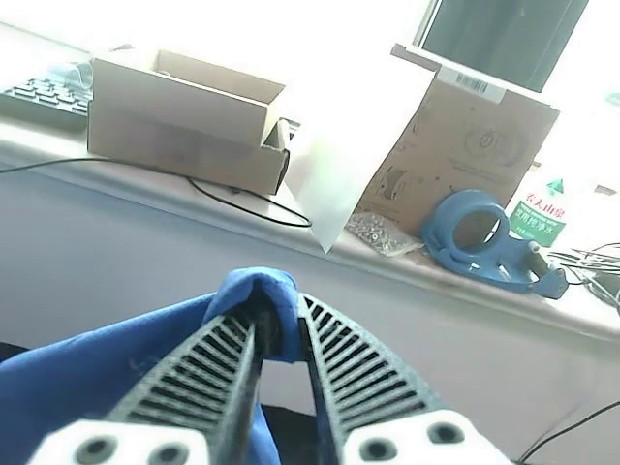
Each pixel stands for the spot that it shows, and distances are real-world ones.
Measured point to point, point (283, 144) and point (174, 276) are 20.9cm apart.
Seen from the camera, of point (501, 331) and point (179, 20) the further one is point (179, 20).
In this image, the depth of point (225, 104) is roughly 45.8cm.
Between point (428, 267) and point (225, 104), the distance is 28.6cm.
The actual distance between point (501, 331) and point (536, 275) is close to 8.3cm.
